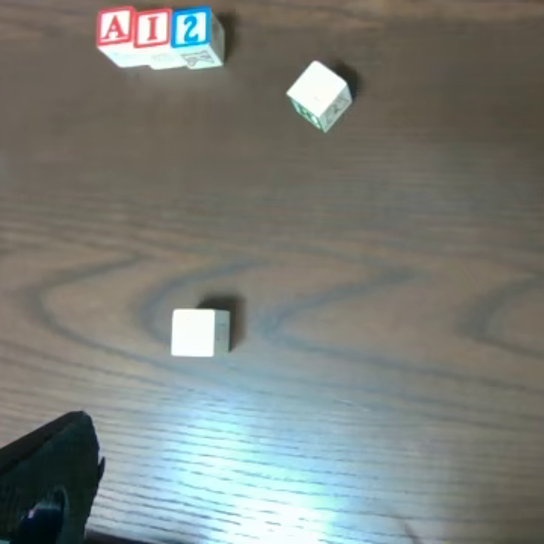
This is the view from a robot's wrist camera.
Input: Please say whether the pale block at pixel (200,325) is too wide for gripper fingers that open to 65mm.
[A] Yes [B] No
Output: [B]
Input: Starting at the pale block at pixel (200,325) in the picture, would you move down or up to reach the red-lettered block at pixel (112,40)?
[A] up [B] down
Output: [A]
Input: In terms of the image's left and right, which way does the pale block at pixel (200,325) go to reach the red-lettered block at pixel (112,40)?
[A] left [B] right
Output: [A]
